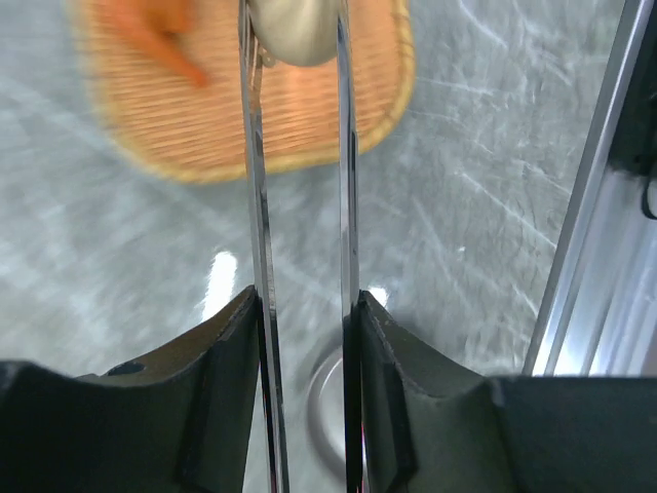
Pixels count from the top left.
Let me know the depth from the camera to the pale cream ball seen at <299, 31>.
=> I'd say 15 centimeters.
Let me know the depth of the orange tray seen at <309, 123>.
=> I'd say 26 centimeters.
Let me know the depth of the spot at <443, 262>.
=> I'd say 30 centimeters.
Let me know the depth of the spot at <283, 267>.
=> I'd say 28 centimeters.
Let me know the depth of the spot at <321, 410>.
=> I'd say 29 centimeters.
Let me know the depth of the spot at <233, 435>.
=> I'd say 10 centimeters.
